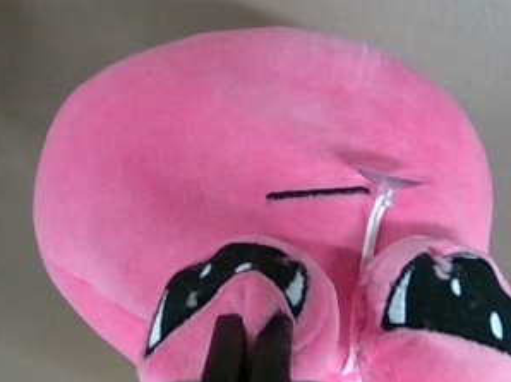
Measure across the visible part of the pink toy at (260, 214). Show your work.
Physical size ≈ 16.2 cm
Edges: (36, 180), (487, 249)
Size in pixels = sqrt((487 - 36)^2 + (249 - 180)^2) = 456 px
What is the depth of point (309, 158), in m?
0.21
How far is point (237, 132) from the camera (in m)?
0.21
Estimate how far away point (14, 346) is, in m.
0.52
